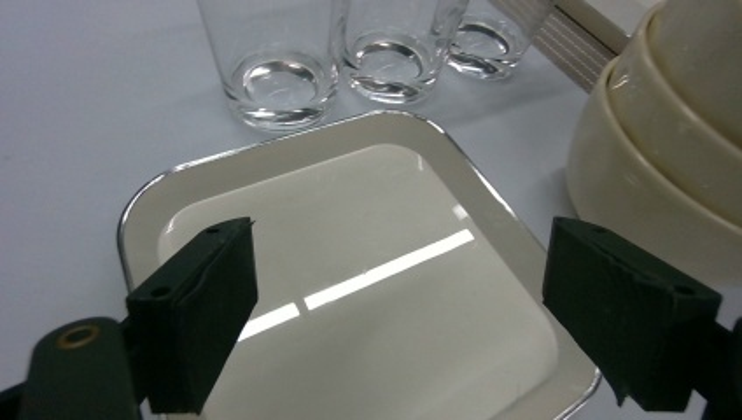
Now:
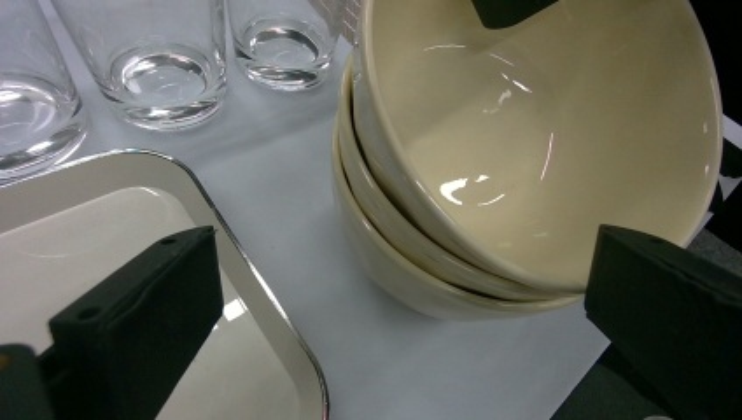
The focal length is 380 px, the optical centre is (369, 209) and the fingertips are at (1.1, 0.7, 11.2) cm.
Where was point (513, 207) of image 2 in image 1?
out of view
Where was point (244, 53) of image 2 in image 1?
[452, 41]
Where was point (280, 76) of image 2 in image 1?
[470, 64]
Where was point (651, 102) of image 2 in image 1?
out of view
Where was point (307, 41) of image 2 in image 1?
[498, 37]
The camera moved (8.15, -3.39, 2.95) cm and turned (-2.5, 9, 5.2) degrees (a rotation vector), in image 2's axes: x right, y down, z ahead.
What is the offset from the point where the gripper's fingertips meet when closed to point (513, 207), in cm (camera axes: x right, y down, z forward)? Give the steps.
Same point in image 1: out of view, so can't triangulate
Depth by eye ≈ 15.8 cm
Right of the camera = (x − centre x) × depth / focal length = (513 − 369) × 15.8 / 380 = 6.0 cm
Down from the camera = (y − centre y) × depth / focal length = (207 − 209) × 15.8 / 380 = -0.1 cm
From the fingertips = (right, down, depth) − fingertips = (6.0, -0.1, 15.8) − (1.1, 0.7, 11.2) = (4.9, -0.8, 4.6) cm
Between the fingers? no
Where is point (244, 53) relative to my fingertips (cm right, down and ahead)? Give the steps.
Same point in image 1: (452, 41)
Lens distortion: small
Without the rotation = (452, 41) rotated by (2.5, -9, -5.2) degrees = (376, 20)
Parallax in x = 376 − 244 = 132 px
Pixels from centre = 376 − 369 = 7 px
Depth = (focal length × move right − pixels from centre × move ahead) / parallax = (380 × 8.15 − 7 × 2.95) / 132 = (3097 − 20.65) / 132 = 3076.35 / 132 = 23.3 cm
Right of the camera = (x − centre x) × depth / focal length = (244 − 369) × 23.3 / 380 = -7.7 cm
Down from the camera = (y − centre y) × depth / focal length = (53 − 209) × 23.3 / 380 = -9.6 cm
From the fingertips = (right, down, depth) − fingertips = (-7.7, -9.6, 23.3) − (1.1, 0.7, 11.2) = (-8.8, -10.3, 12.1) cm
Between the fingers? no
